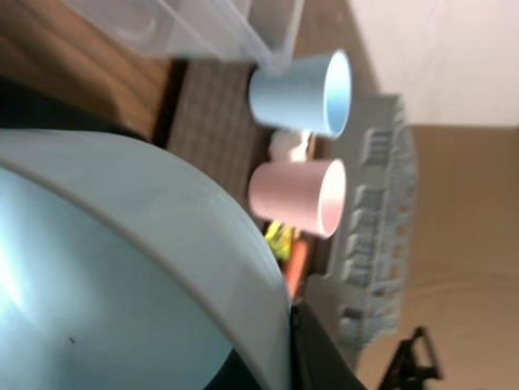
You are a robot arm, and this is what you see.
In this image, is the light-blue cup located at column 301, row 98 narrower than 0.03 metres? No
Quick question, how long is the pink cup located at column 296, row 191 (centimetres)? 10.2 centimetres.
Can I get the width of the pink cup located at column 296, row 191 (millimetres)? I'd say 62 millimetres.
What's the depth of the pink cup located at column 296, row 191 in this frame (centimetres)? That's 32.8 centimetres.
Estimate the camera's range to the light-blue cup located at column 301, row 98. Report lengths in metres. Around 0.308 metres.
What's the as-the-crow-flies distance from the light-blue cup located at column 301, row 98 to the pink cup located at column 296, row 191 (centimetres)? Around 8.4 centimetres.
